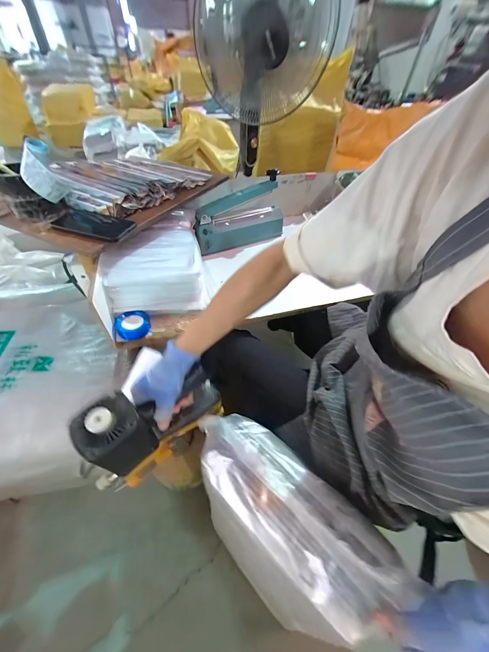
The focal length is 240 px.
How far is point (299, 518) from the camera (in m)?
0.312
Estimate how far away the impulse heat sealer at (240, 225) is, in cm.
73.5
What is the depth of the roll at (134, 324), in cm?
52.3
